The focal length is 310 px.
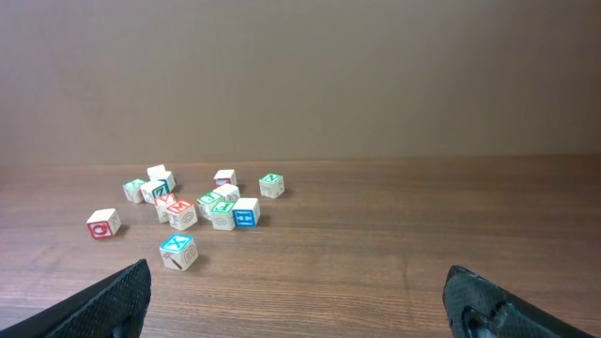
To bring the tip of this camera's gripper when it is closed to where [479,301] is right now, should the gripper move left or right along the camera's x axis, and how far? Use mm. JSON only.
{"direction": "right", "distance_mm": 46}

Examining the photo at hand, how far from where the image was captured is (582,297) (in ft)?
0.955

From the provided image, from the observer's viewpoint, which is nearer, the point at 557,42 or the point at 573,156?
the point at 557,42

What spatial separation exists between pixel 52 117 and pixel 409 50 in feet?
2.488

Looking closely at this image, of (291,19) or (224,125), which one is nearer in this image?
(291,19)

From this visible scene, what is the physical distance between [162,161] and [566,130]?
0.813 m

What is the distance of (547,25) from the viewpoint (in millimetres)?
488

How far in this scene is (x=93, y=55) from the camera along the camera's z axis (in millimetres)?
595

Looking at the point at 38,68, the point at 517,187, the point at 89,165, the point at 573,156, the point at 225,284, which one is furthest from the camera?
the point at 89,165

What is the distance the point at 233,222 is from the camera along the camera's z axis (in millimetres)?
435

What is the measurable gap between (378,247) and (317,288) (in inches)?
3.90

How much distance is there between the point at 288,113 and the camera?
1.978 ft

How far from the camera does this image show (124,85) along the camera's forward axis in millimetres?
615

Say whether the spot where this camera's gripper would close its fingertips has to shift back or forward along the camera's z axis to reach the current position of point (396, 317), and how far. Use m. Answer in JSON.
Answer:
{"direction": "forward", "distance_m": 0.192}

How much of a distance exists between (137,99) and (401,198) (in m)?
0.548

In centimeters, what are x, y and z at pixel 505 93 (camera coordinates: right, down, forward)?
(37.3, -13.4, 54.1)

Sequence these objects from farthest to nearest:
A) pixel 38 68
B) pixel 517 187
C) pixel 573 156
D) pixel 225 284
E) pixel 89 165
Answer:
pixel 89 165
pixel 38 68
pixel 573 156
pixel 517 187
pixel 225 284

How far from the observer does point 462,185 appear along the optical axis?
0.495m

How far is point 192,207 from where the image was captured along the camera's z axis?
0.446 metres

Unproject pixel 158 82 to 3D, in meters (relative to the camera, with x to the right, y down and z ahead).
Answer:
(-0.278, -0.172, 0.604)

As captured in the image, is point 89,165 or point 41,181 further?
point 89,165

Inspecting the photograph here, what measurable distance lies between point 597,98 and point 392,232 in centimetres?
46.6

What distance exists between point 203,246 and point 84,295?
1.155 feet

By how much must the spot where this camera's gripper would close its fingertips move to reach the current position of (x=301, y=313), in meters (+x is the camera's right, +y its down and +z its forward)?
(0.004, 0.108, 0.205)

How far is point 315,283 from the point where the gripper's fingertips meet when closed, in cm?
25.6

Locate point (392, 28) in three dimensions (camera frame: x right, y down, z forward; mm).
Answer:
(161, -238, 517)

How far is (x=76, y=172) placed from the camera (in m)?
0.670
